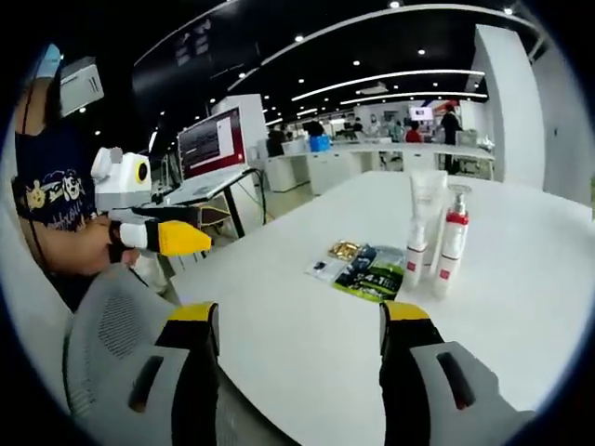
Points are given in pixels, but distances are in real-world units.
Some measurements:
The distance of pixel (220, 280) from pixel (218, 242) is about 1.895 m.
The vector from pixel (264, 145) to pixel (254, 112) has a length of 1.040 m.
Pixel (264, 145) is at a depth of 3.954 m.
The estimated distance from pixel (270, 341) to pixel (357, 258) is 0.241 m.
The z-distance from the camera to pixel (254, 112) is 4.127 m.
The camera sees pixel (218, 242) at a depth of 2.139 m.
